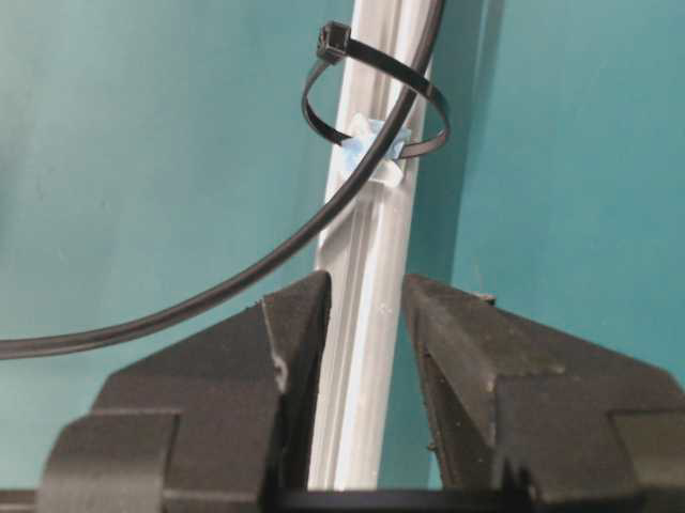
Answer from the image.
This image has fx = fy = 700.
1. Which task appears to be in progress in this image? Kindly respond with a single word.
Cabling
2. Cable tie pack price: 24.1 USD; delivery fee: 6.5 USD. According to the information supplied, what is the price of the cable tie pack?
24.1 USD
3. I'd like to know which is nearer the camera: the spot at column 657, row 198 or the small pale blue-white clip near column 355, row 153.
small pale blue-white clip near column 355, row 153
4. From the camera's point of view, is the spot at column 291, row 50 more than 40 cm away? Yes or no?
no
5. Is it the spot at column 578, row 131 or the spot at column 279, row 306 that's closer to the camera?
spot at column 279, row 306
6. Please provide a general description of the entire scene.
A pale, grooved metallic bar runs across a teal surface, and a black cable curves over it. A looped black cable tie and a small pale blue and white piece are located where the cable crosses the bar. Two dark, blocky gripper fingers are visible at the lower edge of the view.
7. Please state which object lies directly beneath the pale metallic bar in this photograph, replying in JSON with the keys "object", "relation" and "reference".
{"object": "teal surface", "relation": "under", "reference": "pale metallic bar"}
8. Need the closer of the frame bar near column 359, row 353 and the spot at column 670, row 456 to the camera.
spot at column 670, row 456
